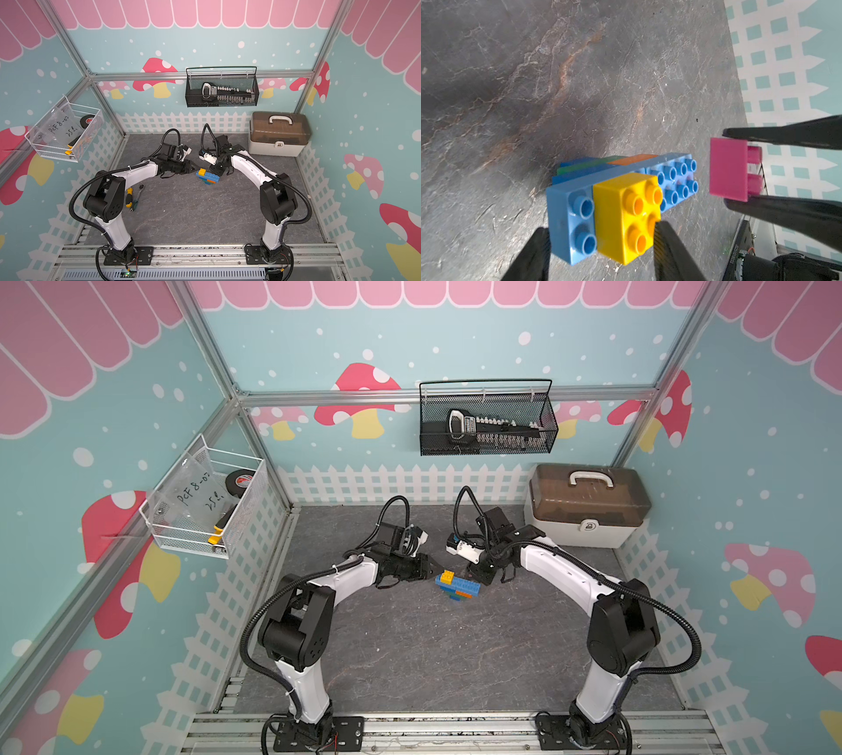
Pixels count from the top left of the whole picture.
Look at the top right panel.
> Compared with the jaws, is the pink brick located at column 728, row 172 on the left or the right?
Pretty sure it's right.
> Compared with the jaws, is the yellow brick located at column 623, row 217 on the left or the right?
Pretty sure it's right.
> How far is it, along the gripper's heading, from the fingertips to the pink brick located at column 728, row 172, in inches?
About 1.6 inches.
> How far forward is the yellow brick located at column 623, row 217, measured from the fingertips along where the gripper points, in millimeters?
Around 12 millimeters forward.
